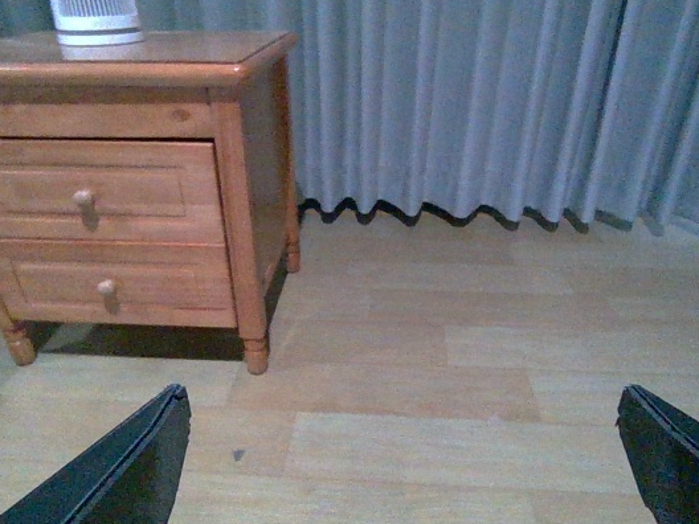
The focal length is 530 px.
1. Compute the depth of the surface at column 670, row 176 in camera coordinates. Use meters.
1.31
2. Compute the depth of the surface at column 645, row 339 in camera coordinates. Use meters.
1.00
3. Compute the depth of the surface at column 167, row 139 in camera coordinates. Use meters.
0.72
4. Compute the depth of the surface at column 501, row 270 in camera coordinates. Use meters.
1.24
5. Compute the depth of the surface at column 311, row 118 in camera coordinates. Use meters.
1.23
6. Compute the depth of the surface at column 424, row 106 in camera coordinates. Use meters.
1.20
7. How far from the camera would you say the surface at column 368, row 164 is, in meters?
1.28
